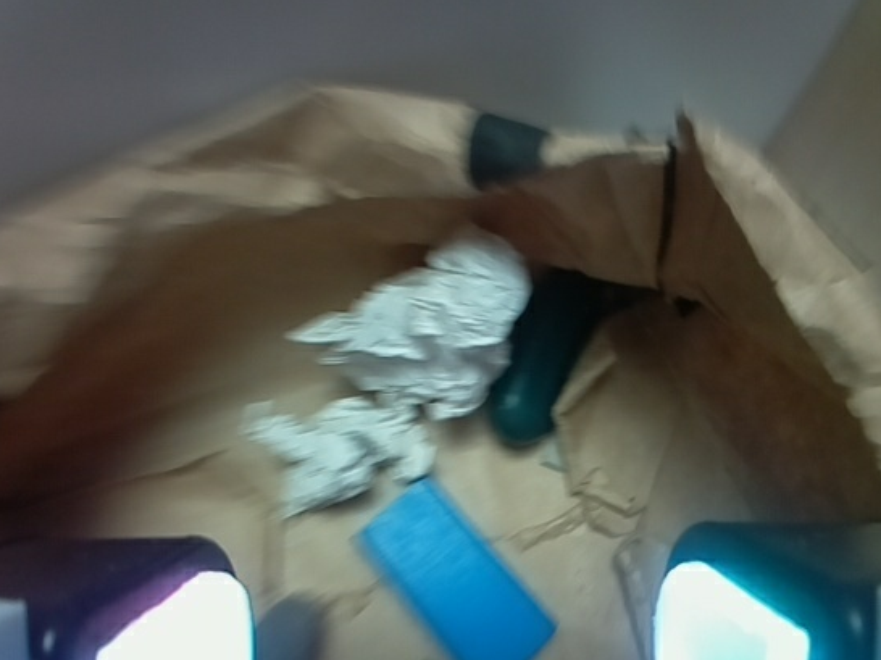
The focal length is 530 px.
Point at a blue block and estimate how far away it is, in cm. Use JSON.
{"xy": [450, 578], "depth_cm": 16.2}
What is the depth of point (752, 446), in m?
0.179
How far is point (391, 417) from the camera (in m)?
0.176
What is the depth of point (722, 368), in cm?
18.1
